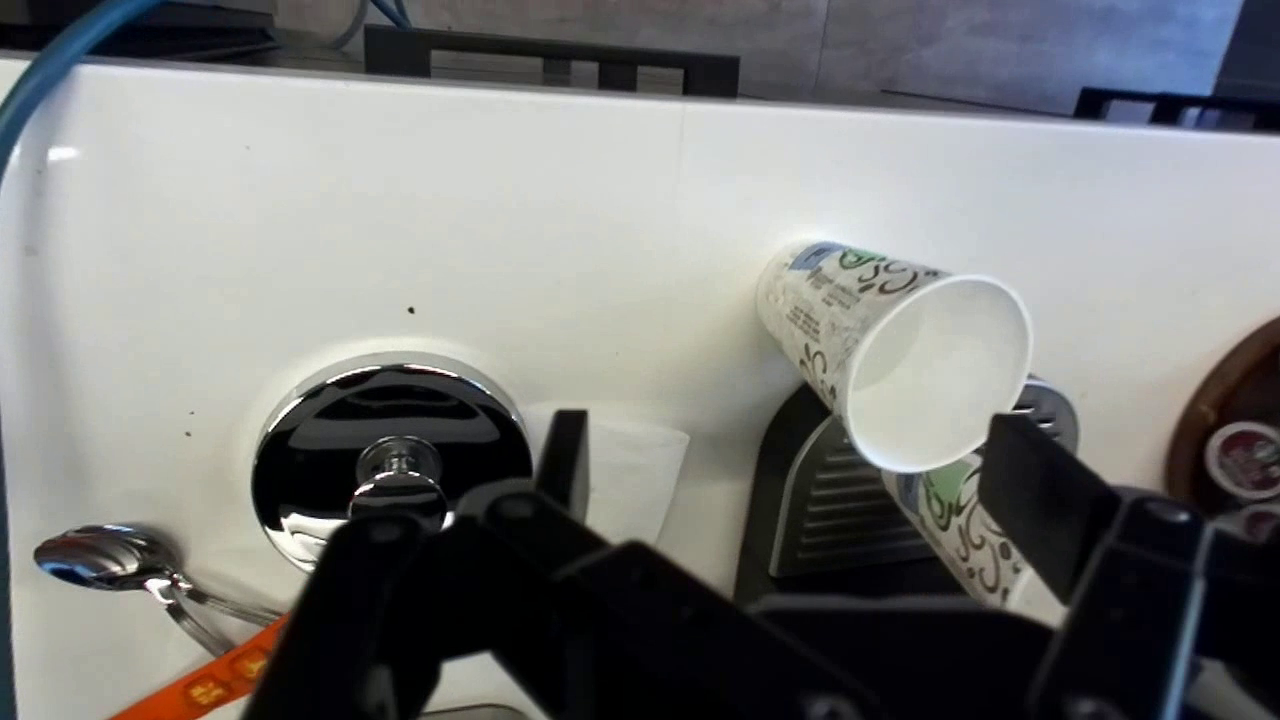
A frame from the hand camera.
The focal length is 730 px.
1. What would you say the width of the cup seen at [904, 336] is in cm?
Around 10.7 cm, I'd say.
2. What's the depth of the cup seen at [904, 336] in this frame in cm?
37.2 cm or so.
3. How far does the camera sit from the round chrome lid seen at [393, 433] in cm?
Its depth is about 34.3 cm.
